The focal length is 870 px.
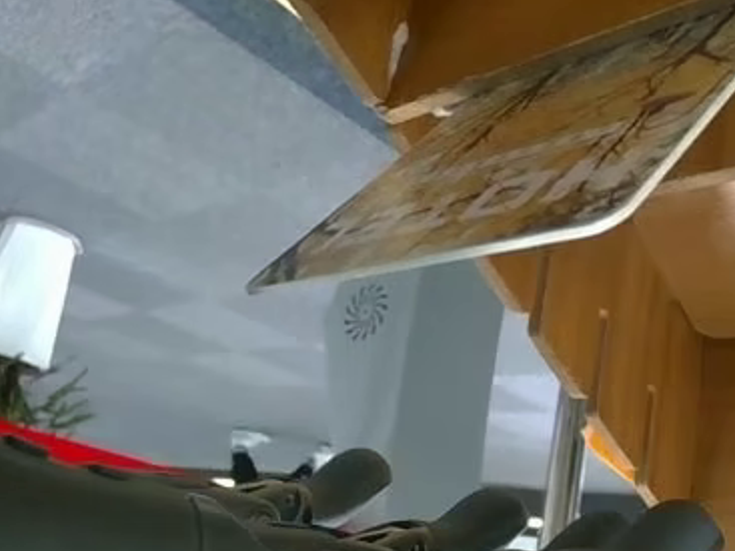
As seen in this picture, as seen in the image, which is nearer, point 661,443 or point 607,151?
point 607,151

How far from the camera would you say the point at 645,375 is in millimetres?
203

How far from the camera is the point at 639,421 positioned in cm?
19.8

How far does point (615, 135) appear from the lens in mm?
89

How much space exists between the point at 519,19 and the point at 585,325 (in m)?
0.077

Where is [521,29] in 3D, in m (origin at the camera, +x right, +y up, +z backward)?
(0.024, 0.038, -0.135)

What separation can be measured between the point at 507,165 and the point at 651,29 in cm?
3.7

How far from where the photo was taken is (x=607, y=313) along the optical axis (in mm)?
194

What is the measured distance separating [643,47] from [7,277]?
2952 millimetres

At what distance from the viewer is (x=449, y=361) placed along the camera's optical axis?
50.81 inches

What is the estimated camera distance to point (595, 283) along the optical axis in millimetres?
192

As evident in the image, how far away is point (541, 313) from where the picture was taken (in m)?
0.177

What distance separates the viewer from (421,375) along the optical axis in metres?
1.252

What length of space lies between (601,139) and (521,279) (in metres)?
0.084

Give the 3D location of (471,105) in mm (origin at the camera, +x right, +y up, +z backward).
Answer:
(17, 27, -137)

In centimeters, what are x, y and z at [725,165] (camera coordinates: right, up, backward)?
(5.4, 1.6, -12.5)

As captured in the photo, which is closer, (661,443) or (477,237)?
(477,237)

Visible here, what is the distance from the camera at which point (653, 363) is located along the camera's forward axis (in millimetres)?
205

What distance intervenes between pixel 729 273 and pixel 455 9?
0.101 metres

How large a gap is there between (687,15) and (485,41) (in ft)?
0.116
